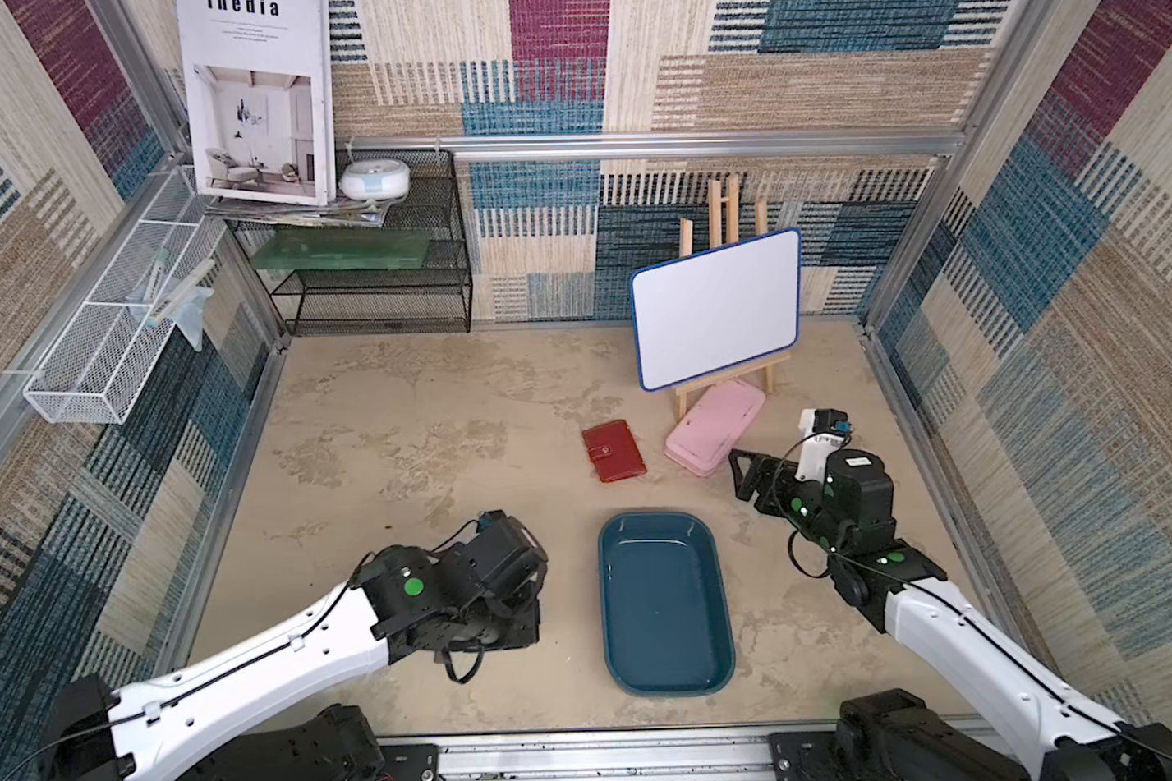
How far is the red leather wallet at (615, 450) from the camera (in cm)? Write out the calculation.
Actual span: about 10.5 cm
Opposite edges: (603, 423), (627, 478)
Span in pixels = sqrt((627 - 603)^2 + (478 - 423)^2) = 60 px
Focal length: about 620 px
Distance from the camera = focal length * actual span / span in pixels = 620 * 10.5 / 60 = 108.5 cm
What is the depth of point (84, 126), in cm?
76.7
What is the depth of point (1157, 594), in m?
0.691
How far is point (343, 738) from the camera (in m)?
0.650
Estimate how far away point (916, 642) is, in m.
0.564
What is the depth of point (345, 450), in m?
1.056
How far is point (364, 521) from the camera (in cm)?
97.3
